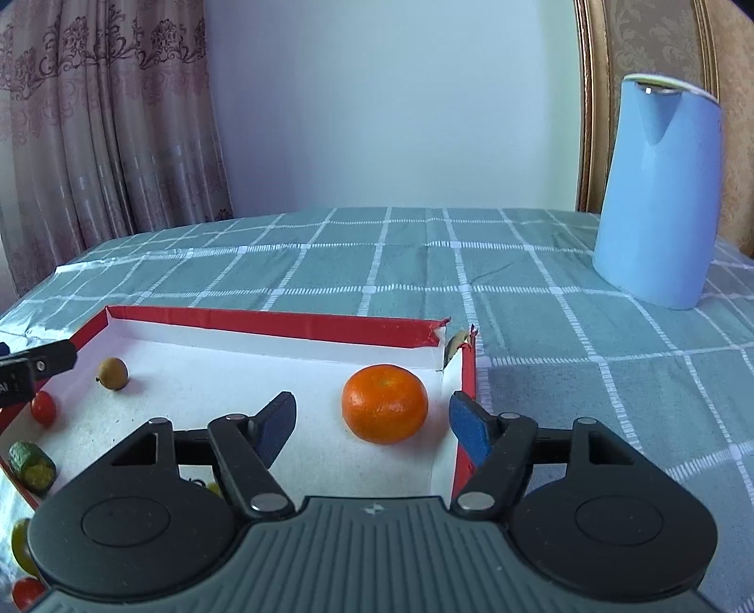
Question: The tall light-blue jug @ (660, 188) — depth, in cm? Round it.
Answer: 24 cm.

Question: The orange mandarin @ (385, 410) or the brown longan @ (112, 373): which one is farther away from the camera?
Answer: The brown longan.

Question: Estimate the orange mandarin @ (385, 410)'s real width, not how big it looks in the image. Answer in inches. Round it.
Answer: 2 in.

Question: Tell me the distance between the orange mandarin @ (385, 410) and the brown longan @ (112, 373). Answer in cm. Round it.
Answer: 21 cm.

